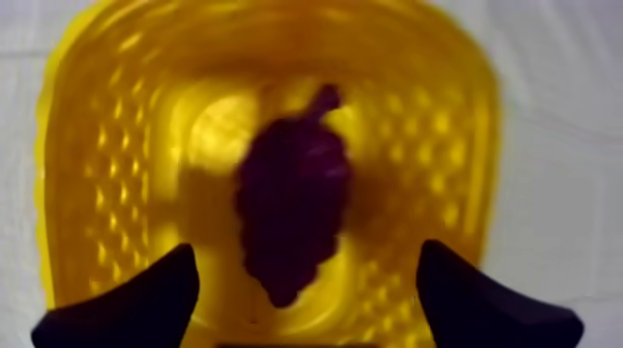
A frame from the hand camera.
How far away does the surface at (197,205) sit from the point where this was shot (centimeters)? 19.5 centimeters
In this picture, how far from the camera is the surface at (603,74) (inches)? 10.1 inches
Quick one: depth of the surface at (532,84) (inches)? 9.6 inches
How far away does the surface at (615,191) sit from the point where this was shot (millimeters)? 272 millimeters
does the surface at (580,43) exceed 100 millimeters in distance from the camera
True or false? true
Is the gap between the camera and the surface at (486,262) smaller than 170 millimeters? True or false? false
